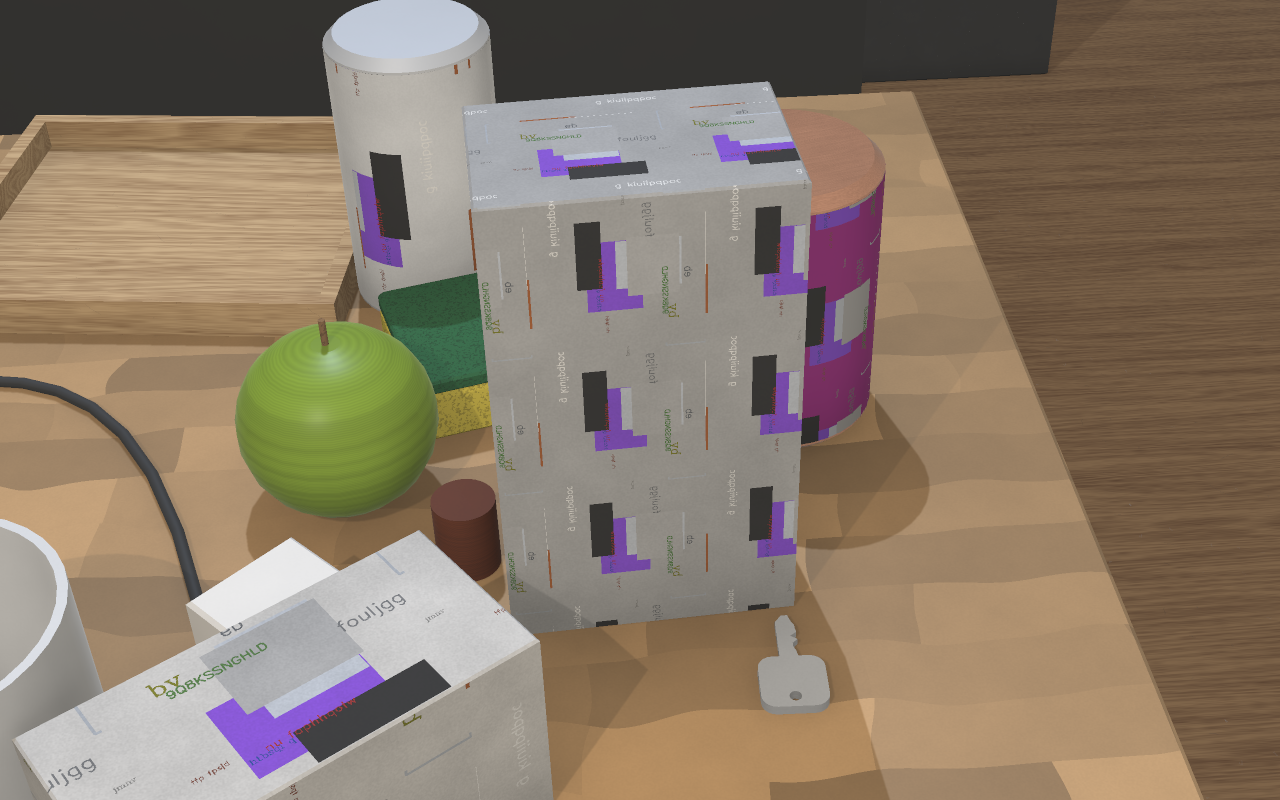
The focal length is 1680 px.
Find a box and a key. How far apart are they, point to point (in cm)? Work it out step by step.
Box: pixel (643, 349), depth ≈ 50.0 cm
Key: pixel (792, 676), depth ≈ 54.2 cm
Difference in the image plane ≈ 11.5 cm
Depth difference = 54.2 - 50.0 = 4.2 cm
Total distance = sqrt(difference in the image plane^2 + depth difference^2) = sqrt(11.5^2 + 4.2^2) = 12.2 cm
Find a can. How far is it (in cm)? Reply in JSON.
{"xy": [407, 136], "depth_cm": 65.7}
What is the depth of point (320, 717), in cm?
44.5
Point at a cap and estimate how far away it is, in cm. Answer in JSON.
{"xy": [467, 526], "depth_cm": 57.1}
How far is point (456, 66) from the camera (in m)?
0.648
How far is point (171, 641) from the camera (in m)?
0.567
